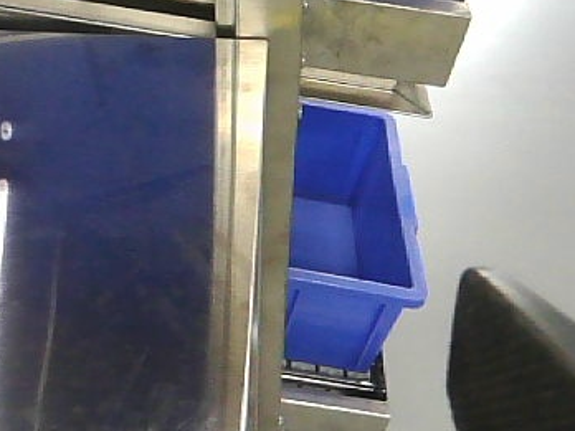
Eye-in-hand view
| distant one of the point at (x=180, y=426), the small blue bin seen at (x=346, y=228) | small blue bin seen at (x=346, y=228) |
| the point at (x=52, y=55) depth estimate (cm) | 57 |
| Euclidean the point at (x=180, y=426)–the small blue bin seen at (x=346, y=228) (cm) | 92 |
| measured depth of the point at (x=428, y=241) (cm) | 154 |
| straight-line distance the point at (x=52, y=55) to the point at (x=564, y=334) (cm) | 52 |
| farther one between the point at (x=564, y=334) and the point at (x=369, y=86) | point at (x=369, y=86) |
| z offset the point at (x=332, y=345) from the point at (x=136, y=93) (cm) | 52 |
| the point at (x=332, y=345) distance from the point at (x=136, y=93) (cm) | 60 |
